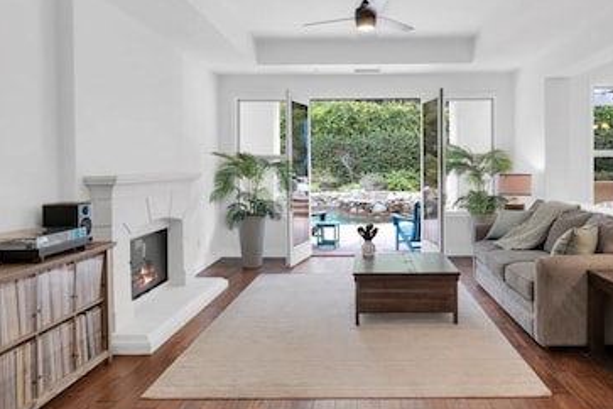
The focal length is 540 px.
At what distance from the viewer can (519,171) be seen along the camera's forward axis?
6.90 meters

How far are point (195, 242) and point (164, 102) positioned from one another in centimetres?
170

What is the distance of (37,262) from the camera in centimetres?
308

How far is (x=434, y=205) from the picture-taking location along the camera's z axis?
681cm

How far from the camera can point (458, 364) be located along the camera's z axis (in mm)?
3498

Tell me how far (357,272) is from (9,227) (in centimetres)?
239

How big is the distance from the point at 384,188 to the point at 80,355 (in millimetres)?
10361

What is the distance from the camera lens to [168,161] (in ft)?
18.7

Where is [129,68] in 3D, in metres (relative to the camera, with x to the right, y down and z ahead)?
(-1.50, -1.17, 4.72)

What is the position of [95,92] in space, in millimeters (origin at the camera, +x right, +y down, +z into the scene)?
(-1552, -846, 4140)

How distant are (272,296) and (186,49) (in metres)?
2.80

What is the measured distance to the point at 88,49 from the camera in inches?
158

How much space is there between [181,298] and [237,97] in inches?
136

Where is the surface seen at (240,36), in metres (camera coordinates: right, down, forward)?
(-0.71, -1.85, 5.88)

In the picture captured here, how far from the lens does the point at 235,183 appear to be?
7.36 meters

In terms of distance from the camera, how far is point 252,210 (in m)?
6.96

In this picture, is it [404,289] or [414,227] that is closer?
[404,289]

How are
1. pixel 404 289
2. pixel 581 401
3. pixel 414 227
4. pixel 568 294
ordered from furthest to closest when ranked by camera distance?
pixel 414 227 > pixel 404 289 > pixel 568 294 > pixel 581 401

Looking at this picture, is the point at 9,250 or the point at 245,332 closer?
the point at 9,250

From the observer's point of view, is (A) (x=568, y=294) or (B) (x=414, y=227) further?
(B) (x=414, y=227)

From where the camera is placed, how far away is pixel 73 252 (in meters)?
3.45

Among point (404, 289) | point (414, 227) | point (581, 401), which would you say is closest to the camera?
point (581, 401)

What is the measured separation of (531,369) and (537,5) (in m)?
2.96
